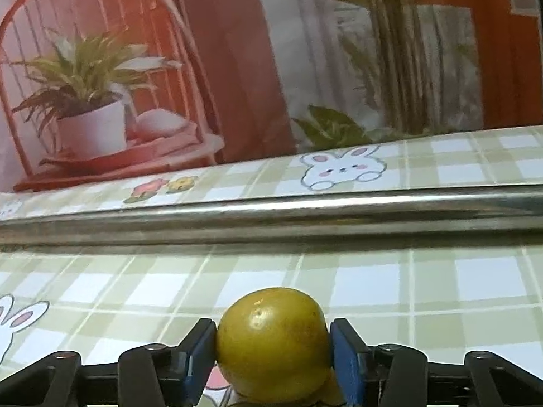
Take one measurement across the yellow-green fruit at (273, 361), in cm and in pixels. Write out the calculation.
Physical size ≈ 3.8 cm
Opposite edges: (269, 288), (276, 402)
Apparent size = sqrt((276 - 269)^2 + (402 - 288)^2) = 114 px
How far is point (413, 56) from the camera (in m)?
0.499
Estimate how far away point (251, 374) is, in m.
0.125
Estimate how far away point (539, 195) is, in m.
0.194
